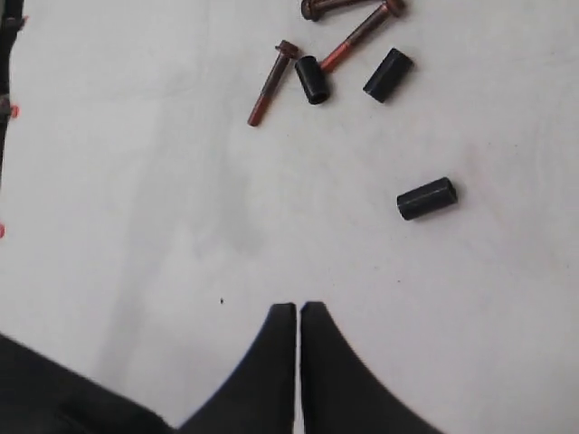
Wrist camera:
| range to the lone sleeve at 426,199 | 27.9 centimetres |
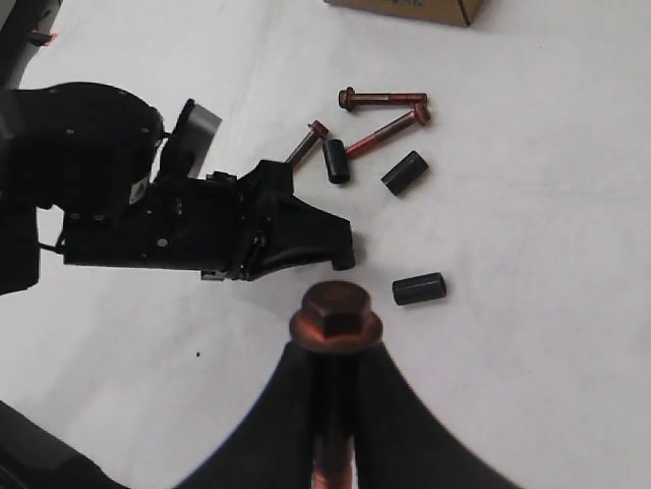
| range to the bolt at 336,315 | 9.1 centimetres |
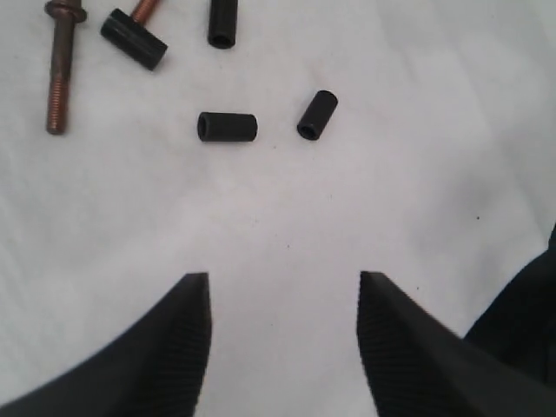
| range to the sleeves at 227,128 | 26.0 centimetres |
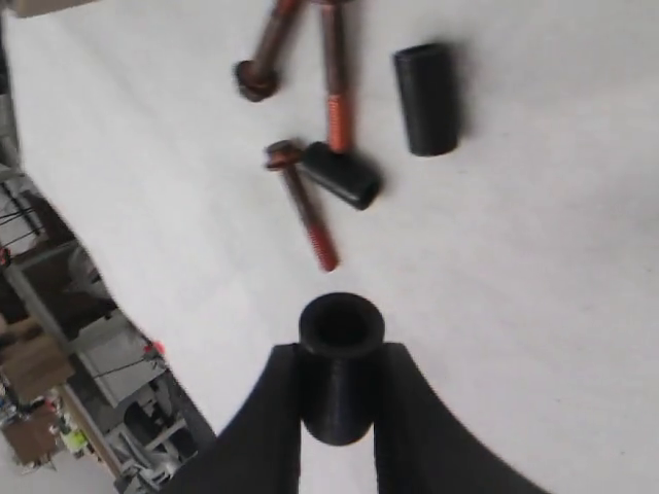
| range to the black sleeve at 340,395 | 10.1 centimetres |
